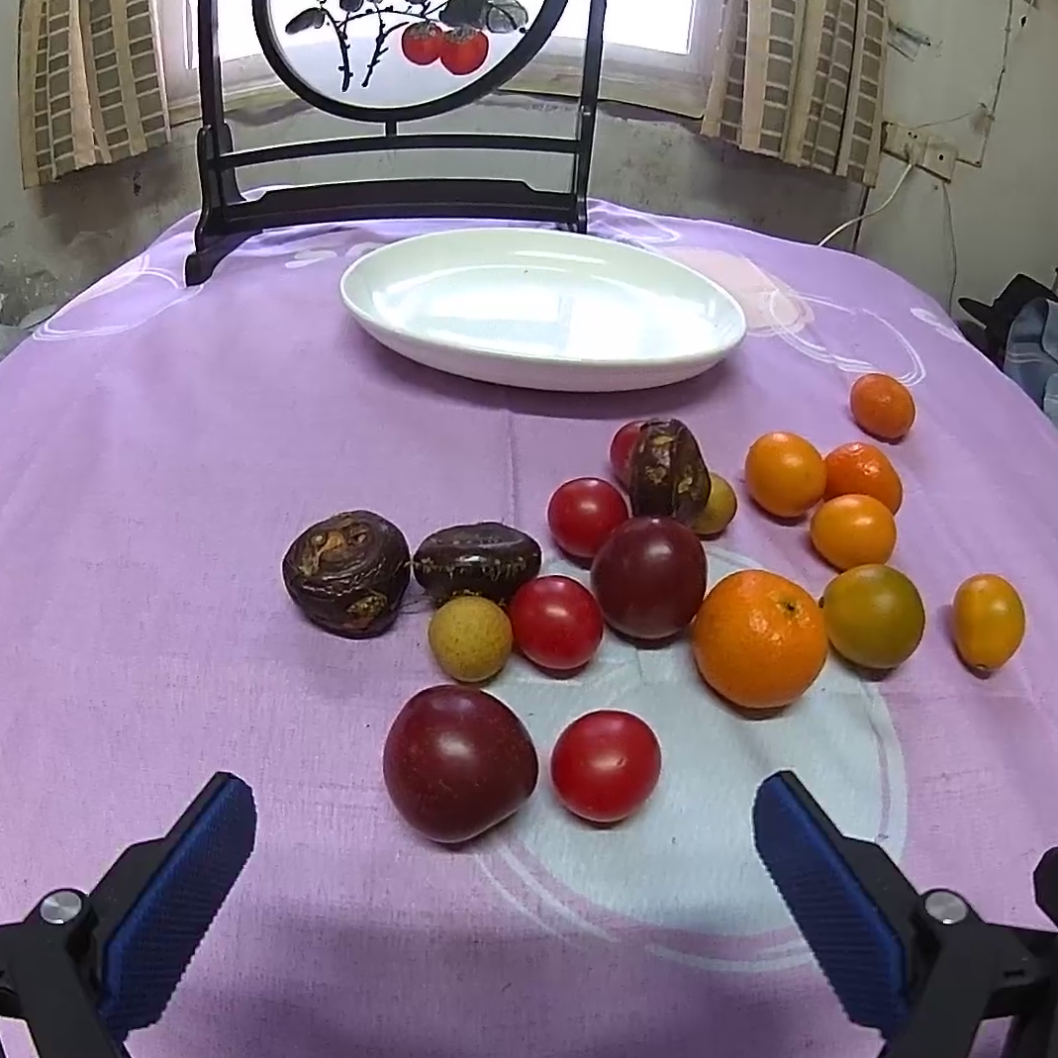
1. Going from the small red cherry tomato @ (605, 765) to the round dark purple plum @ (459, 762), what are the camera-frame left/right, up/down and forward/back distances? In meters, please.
0.036 m to the left, 0.005 m up, 0.014 m back
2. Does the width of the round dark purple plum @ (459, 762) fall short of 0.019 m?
no
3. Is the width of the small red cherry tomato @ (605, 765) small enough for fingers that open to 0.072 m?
yes
